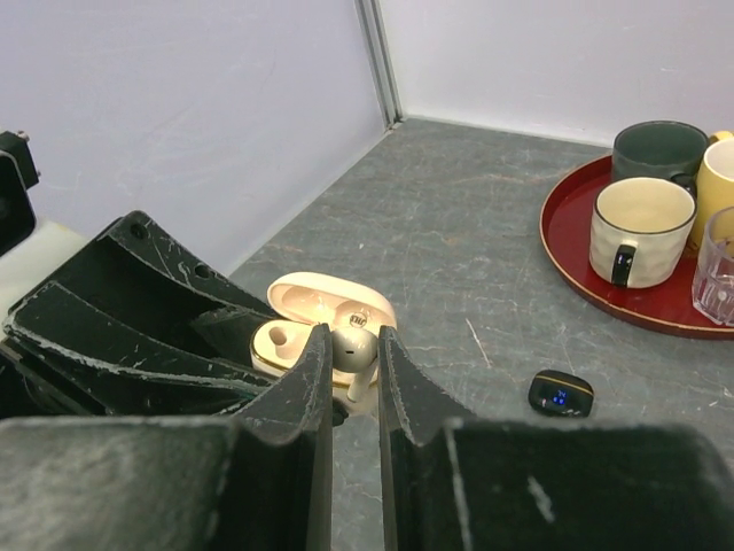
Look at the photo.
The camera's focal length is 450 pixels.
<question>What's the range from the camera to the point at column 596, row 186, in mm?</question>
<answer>The depth is 595 mm.</answer>
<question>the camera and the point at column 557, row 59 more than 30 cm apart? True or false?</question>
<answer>true</answer>
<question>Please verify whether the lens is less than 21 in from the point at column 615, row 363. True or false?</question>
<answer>true</answer>
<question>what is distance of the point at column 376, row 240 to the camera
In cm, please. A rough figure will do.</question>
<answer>That's 64 cm.</answer>
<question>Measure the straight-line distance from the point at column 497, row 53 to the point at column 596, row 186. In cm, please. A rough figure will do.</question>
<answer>Just about 27 cm.</answer>
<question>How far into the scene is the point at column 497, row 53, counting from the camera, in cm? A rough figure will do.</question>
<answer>70 cm or so.</answer>
